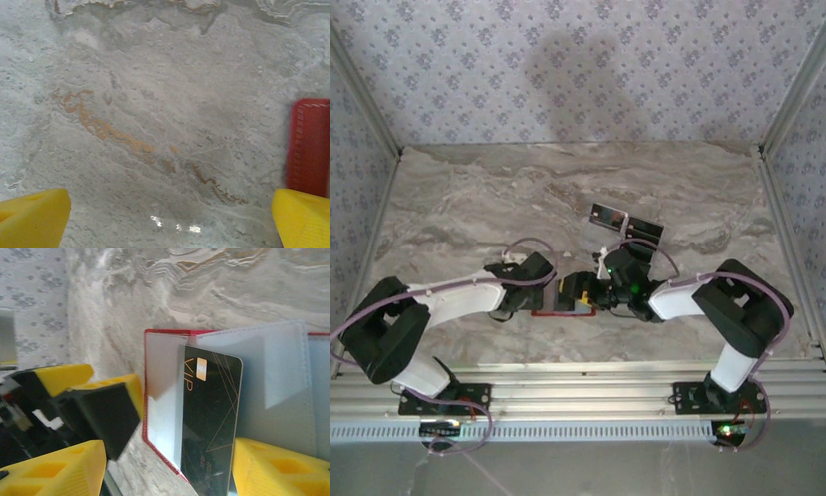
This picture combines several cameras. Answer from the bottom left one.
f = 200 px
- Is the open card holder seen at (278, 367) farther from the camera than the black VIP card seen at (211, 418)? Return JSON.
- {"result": false}
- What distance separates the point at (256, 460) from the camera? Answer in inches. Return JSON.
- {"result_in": 2.7}
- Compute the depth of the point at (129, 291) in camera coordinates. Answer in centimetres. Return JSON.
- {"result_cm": 20.9}
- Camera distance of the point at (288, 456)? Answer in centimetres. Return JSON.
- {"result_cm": 7.2}
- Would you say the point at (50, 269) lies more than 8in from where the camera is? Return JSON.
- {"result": true}
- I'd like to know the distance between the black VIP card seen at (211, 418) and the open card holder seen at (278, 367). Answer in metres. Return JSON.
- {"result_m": 0.041}
